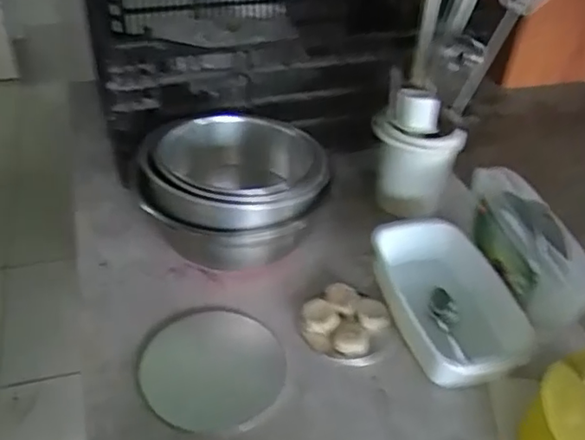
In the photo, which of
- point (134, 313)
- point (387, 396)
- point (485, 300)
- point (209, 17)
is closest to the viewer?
point (387, 396)

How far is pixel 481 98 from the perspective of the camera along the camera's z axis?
9.127 feet

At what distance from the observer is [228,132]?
0.843m

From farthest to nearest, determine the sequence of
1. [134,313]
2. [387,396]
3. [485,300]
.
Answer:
[485,300], [134,313], [387,396]

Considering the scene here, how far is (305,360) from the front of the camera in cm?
71.1

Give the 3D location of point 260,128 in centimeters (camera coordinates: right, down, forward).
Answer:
(-4.4, -12.6, 83.6)

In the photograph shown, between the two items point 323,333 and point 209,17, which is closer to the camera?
point 323,333

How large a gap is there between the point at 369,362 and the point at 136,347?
10.73 inches

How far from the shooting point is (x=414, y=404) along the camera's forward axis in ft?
2.174

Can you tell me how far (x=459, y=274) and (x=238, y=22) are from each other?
723 millimetres

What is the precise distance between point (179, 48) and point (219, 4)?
41.9 centimetres

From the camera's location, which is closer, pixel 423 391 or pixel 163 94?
pixel 423 391

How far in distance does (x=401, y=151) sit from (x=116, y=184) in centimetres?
42.6

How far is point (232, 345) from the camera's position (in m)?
0.715

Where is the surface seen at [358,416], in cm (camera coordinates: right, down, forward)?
(7.1, 21.0, 65.0)

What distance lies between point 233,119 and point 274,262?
210 millimetres

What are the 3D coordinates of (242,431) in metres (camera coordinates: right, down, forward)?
(-0.052, 0.220, 0.630)

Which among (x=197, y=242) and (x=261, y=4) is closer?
(x=197, y=242)

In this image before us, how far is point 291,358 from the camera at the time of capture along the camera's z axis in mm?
713

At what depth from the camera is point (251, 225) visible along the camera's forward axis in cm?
69.2

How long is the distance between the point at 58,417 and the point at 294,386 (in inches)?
37.40

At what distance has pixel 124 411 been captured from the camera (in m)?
0.644

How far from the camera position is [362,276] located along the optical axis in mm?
830
